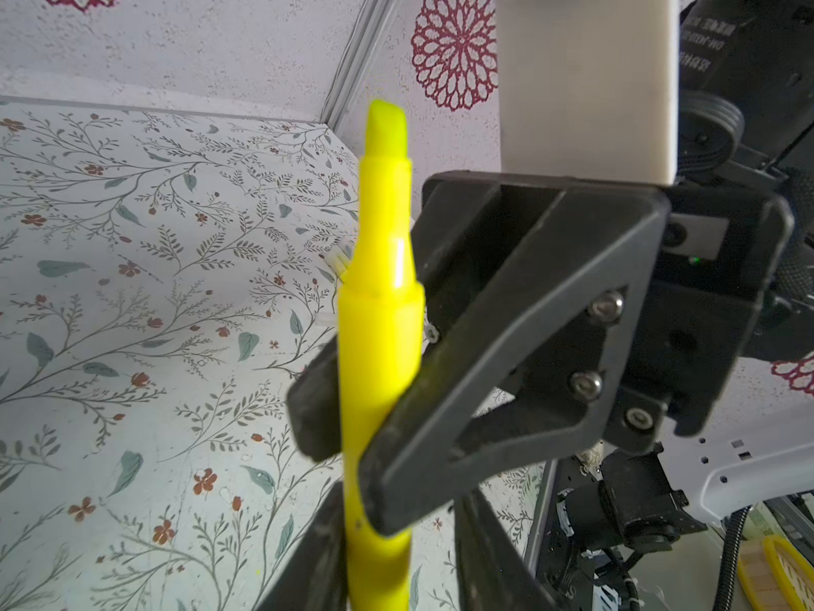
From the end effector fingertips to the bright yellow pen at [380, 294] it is 6.4 centimeters.
